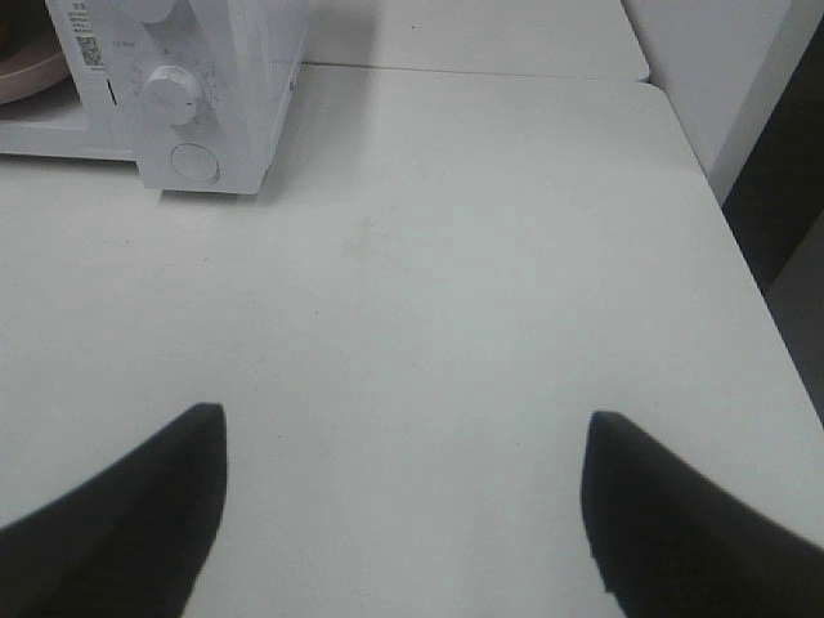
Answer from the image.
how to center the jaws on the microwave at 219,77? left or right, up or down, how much 12.6 centimetres left and 4.6 centimetres up
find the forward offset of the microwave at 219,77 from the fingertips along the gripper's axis approximately 37.3 centimetres
